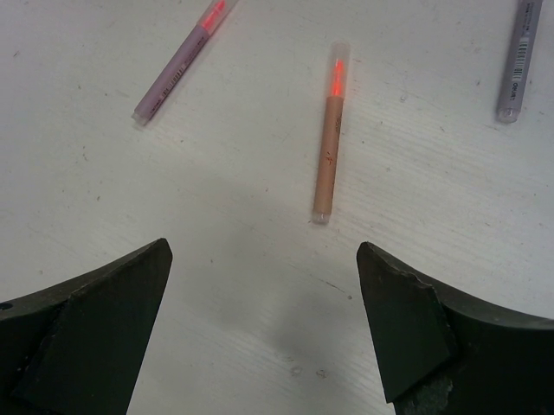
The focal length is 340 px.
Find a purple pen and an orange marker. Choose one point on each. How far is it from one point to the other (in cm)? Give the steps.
Purple pen: pixel (201, 34), depth ≈ 23.8 cm
Orange marker: pixel (341, 49), depth ≈ 22.8 cm
Gap in the image plane ≈ 9.9 cm
Depth gap = 23.8 − 22.8 = 1.0 cm
Straight-line distance = √(gap in the image plane² + depth gap²) = √(9.9² + 1.0²) = 10.0 cm
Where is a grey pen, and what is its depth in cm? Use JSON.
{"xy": [511, 101], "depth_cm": 20.0}
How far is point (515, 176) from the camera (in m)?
0.20
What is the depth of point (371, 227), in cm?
21.0
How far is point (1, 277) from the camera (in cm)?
24.1
